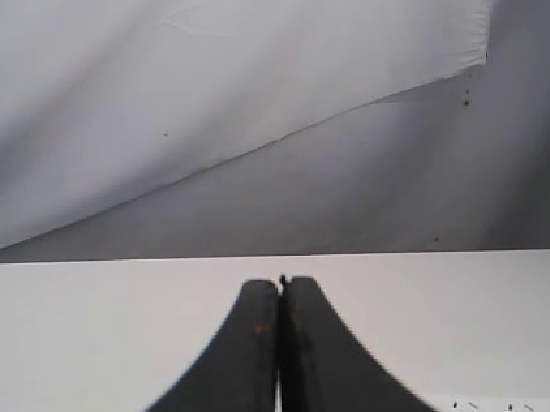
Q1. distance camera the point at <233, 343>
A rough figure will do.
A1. around 9 cm

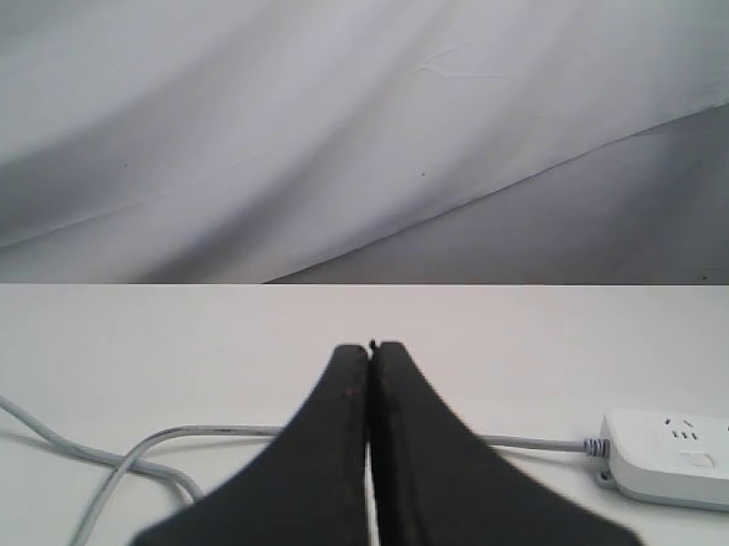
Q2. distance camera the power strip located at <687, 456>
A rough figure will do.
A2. around 41 cm

